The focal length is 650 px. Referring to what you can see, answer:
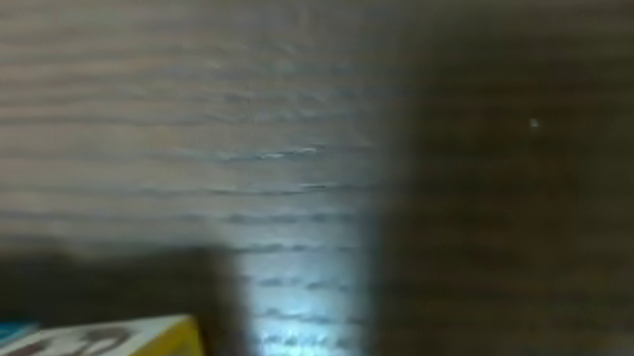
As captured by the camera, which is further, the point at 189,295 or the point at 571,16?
the point at 189,295

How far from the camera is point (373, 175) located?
0.101 metres

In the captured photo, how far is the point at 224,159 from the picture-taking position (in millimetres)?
108

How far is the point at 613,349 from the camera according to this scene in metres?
0.092

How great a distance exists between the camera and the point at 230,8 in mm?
105

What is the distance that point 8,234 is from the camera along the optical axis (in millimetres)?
120

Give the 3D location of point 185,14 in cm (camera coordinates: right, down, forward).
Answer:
(-2.0, -2.6, 10.7)

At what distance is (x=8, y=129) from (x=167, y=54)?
0.033m

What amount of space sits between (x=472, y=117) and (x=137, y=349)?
6.0cm

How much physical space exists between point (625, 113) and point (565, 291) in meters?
0.028

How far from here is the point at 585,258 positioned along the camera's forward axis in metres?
0.092

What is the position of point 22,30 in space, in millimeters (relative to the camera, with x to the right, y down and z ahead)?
(-49, -24, 116)

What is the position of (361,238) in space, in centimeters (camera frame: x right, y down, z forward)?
(0.7, 1.0, 10.2)

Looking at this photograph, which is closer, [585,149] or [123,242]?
[585,149]

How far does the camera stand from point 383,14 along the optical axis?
98mm

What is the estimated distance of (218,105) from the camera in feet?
0.351

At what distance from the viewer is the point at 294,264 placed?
0.347 feet

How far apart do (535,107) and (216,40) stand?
5.1 cm
